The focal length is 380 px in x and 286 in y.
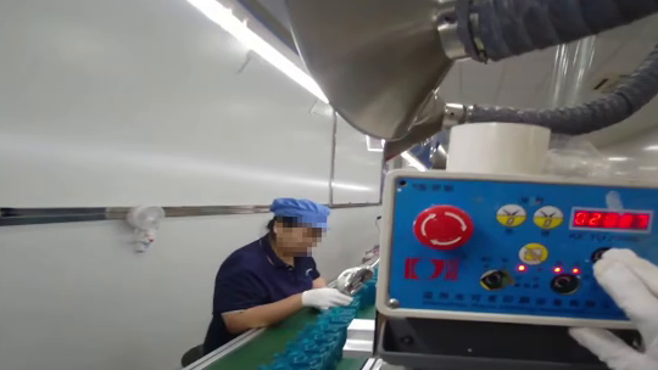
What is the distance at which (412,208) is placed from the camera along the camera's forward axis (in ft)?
0.85

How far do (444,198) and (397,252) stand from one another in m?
0.06

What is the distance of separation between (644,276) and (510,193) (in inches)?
4.28

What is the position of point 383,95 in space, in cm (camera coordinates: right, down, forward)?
(10.2, -21.0, 71.9)

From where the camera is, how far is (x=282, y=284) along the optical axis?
1.44 metres

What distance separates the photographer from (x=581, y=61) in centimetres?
242.3

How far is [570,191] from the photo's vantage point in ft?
0.76

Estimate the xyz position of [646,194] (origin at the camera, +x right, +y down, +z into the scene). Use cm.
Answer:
(21.2, 0.5, 21.8)

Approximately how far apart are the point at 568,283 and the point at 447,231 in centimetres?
11.0

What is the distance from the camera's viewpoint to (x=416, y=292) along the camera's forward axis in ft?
0.85

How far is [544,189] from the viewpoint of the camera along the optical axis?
237 millimetres

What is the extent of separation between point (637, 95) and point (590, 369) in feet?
4.11

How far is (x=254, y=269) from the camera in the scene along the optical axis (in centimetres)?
140.9

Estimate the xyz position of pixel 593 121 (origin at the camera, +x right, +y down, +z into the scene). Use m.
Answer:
(0.785, -0.263, 1.044)

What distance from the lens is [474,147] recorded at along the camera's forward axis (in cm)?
31.5

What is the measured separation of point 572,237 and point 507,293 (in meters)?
0.07

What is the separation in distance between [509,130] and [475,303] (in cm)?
19.1

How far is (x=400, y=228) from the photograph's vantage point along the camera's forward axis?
0.863 ft
